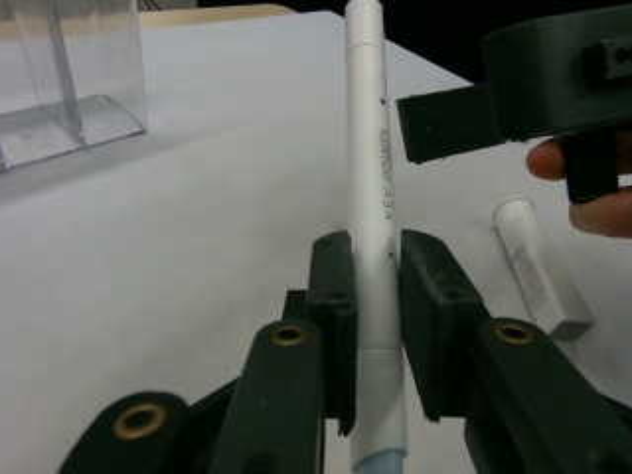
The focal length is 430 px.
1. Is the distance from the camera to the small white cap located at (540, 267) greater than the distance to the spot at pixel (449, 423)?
yep
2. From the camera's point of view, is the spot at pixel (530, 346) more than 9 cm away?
nope
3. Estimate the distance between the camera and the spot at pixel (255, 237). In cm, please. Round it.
23 cm
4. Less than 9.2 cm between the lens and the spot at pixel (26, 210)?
nope
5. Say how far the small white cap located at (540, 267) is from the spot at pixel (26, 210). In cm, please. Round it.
27 cm
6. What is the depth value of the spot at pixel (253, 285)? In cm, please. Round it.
21 cm
